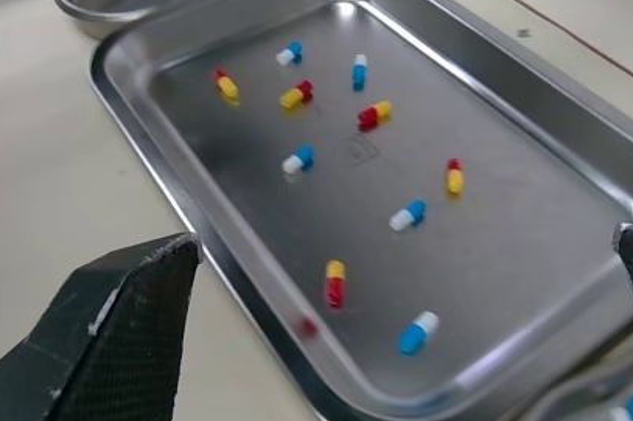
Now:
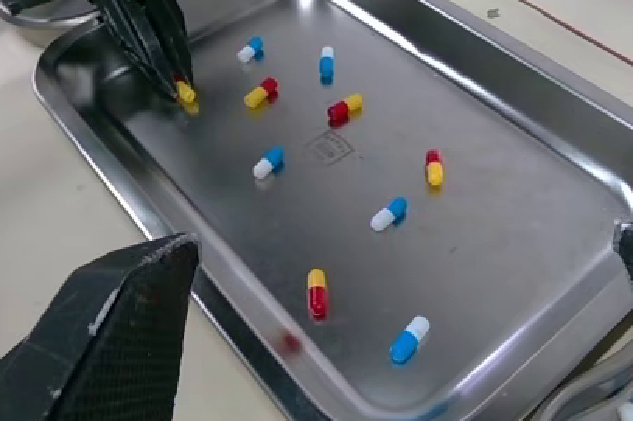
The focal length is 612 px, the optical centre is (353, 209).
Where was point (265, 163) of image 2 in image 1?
[295, 160]
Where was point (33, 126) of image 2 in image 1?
[84, 112]
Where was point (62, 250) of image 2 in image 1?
[104, 227]
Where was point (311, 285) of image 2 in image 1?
[330, 275]
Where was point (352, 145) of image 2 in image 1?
[378, 148]
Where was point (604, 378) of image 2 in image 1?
[597, 381]
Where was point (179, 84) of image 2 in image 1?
[222, 80]
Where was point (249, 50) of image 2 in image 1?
[288, 53]
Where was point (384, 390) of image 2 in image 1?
[391, 377]
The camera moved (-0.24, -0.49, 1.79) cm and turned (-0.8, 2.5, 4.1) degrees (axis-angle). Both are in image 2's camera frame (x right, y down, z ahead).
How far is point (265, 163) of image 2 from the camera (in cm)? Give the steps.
Same point in image 1: (295, 160)
Lens distortion: small
With the camera's turn undone = (295, 160) rotated by (0.8, -2.5, -4.1) degrees = (264, 156)
Shift in y = 156 - 163 = -7 px, too small to triangulate
Depth by eye: about 29.9 cm
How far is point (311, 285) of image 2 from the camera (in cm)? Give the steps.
Same point in image 1: (330, 275)
Lens distortion: small
With the camera's turn undone = (330, 275) rotated by (0.8, -2.5, -4.1) degrees = (308, 269)
Shift in y = 269 - 285 = -16 px
Pixels from centre = 269 - 209 = 60 px
Depth = (focal length * move down - pixels from centre * move ahead) / shift = (612 * (-0.49) - 60 * 1.79) / (-16) = (-299.88 - 107.4) / (-16) = -407.28 / (-16) = 25.5 cm
